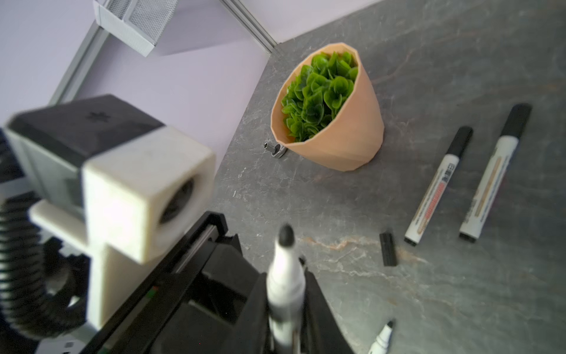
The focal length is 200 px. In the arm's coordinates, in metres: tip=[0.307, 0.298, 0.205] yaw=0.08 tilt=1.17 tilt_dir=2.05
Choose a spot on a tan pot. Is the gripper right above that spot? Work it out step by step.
Tan pot: at (345, 147)
Where the gripper would land: (404, 291)
Offset right in the picture: about -0.002 m
Offset up in the picture: about 0.141 m
Picture right, in the arm's axes = (cos(yaw), sin(yaw)) = (cos(0.08), sin(0.08)) = (0.997, 0.080)
Picture up, in the arm's axes = (-sin(yaw), cos(yaw)) = (-0.080, 0.997)
Move = offset right * picture right + offset up * picture up = -0.002 * (0.997, 0.080) + 0.141 * (-0.080, 0.997) = (-0.013, 0.140) m
New position = tip + move = (0.307, 0.298) + (-0.013, 0.140) = (0.294, 0.438) m
Distance to move = sqrt((-0.013)^2 + 0.140^2) = 0.141 m
Lined up (within 0.02 m)? 0.141 >= 0.02, so no
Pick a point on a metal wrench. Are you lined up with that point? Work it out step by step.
Metal wrench: at (274, 150)
Where the gripper would land: (404, 291)
Offset right in the picture: about -0.184 m
Offset up in the picture: about 0.261 m
Picture right, in the arm's axes = (cos(yaw), sin(yaw)) = (cos(0.08), sin(0.08)) = (0.997, 0.080)
Picture up, in the arm's axes = (-sin(yaw), cos(yaw)) = (-0.080, 0.997)
Move = offset right * picture right + offset up * picture up = -0.184 * (0.997, 0.080) + 0.261 * (-0.080, 0.997) = (-0.204, 0.245) m
New position = tip + move = (0.307, 0.298) + (-0.204, 0.245) = (0.103, 0.543) m
Distance to move = sqrt((-0.204)^2 + 0.245^2) = 0.319 m
Lined up (within 0.02 m)? 0.319 >= 0.02, so no
